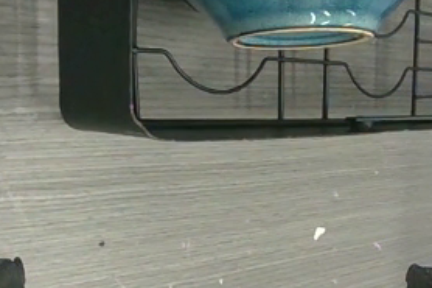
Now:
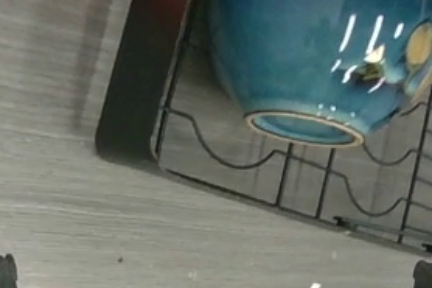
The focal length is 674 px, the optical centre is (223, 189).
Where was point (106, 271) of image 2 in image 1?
[87, 259]
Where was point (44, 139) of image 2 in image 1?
out of view
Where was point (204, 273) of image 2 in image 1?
[198, 240]
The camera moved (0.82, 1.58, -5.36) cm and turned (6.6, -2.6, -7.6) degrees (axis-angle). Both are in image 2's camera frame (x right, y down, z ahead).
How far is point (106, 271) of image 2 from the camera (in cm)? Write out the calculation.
Match in image 1: (87, 259)
Lens distortion: small
Without the rotation = (87, 259) rotated by (-6.6, 2.6, 7.6) degrees = (103, 321)
Parallax in y = 321 - 271 = 50 px
Pixels from centre = 321 - 189 = 132 px
Depth = (focal length × move down - pixels from centre × move ahead) / parallax = (674 × 1.58 - 132 × (-5.36)) / 50 = (1064.92 - (-707.52)) / 50 = 1772.44 / 50 = 35.4 cm
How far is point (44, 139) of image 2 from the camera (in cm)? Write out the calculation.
Match in image 1: out of view, so can't triangulate
Depth by eye ≈ 32.7 cm
